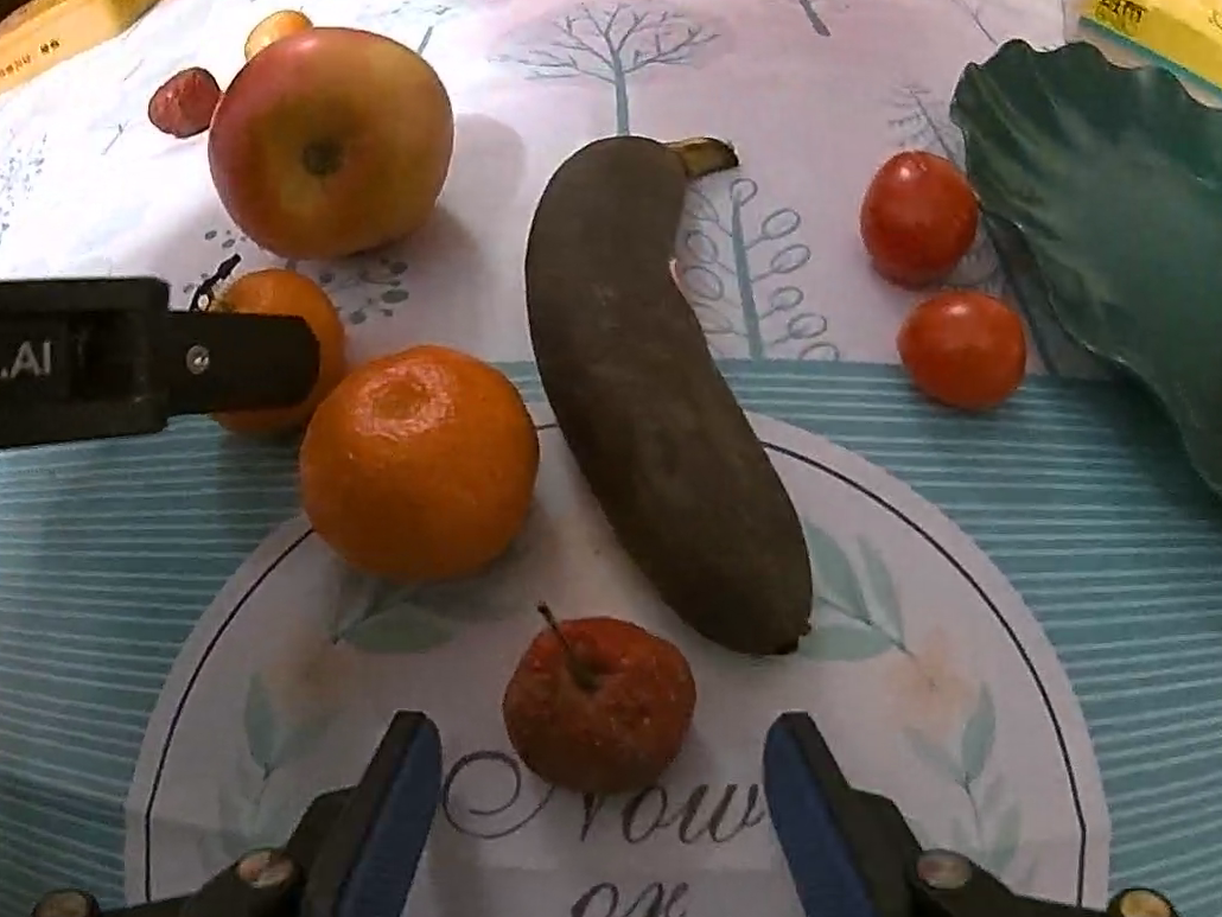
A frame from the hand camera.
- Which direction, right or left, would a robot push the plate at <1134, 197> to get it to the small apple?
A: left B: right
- A
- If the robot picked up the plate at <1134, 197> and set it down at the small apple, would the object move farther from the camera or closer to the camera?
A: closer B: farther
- A
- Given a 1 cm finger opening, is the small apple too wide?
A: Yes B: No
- A
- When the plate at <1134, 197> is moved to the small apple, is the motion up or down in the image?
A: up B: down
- B
